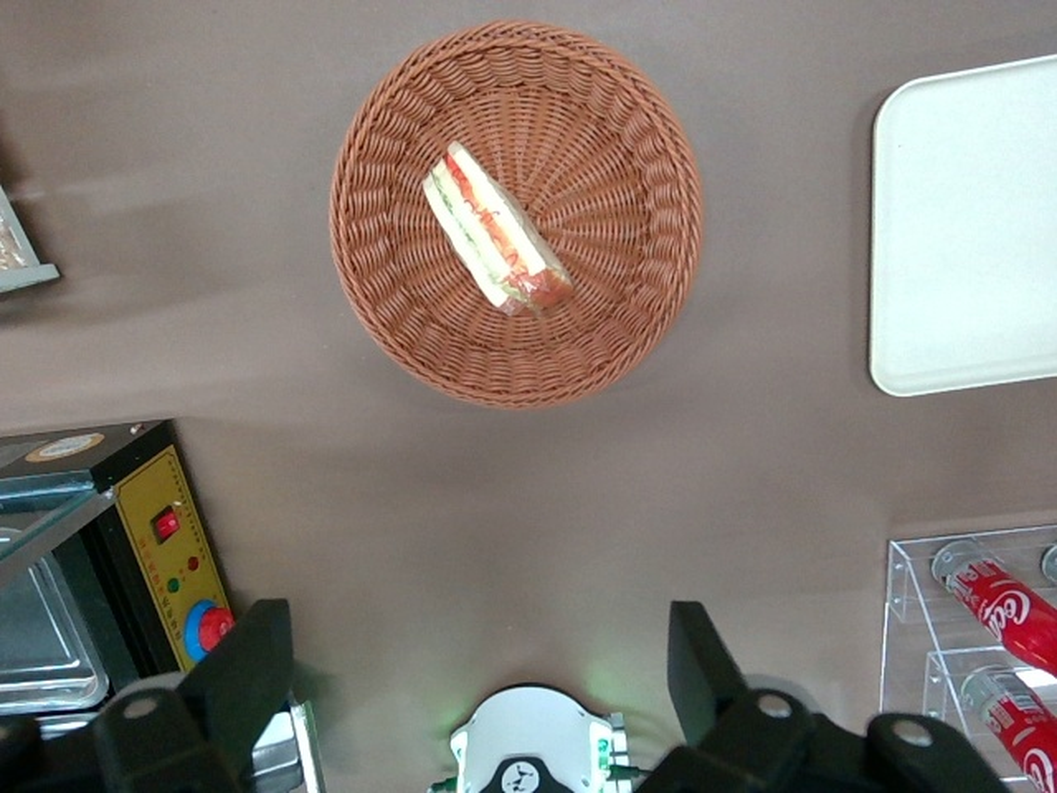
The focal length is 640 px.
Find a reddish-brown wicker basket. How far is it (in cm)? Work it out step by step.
Location: (626, 149)
Opposite edges: (329, 215), (702, 215)
Size in the image = 702 − 329 = 373 px
Actual size ≈ 29.0 cm
Depth = focal length × actual size ÷ size in the image = 640 × 29.0 ÷ 373 = 49.8 cm
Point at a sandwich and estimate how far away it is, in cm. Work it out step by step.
Location: (496, 232)
Opposite edges: (459, 256), (521, 211)
Size in the image = √((521 − 459)² + (256 − 211)²) = 77 px
Actual size ≈ 5.5 cm
Depth = focal length × actual size ÷ size in the image = 640 × 5.5 ÷ 77 = 45.7 cm
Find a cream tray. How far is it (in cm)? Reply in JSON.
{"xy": [966, 232], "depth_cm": 54.1}
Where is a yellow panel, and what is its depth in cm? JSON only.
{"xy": [157, 529], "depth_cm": 59.1}
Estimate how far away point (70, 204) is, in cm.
56.0
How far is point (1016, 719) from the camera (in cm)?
55.9
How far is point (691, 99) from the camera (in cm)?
51.4
